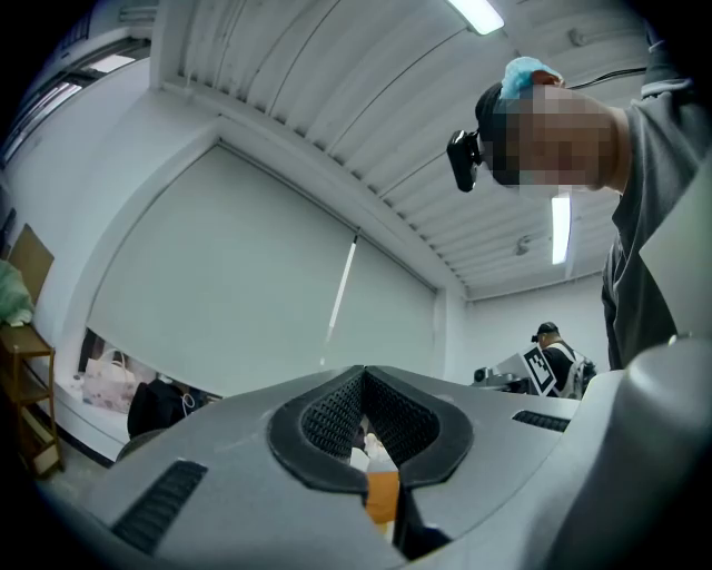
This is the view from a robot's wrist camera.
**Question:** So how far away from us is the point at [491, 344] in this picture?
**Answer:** The range from the camera to the point at [491, 344] is 2.242 metres.

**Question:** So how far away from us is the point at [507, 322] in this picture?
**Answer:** The range from the camera to the point at [507, 322] is 2.182 metres.

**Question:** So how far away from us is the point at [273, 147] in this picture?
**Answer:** The range from the camera to the point at [273, 147] is 1.145 metres.

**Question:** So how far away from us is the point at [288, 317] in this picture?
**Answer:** The range from the camera to the point at [288, 317] is 1.190 metres.

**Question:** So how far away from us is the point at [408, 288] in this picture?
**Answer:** The range from the camera to the point at [408, 288] is 2.170 metres.

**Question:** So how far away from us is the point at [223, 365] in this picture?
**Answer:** The range from the camera to the point at [223, 365] is 0.835 metres.

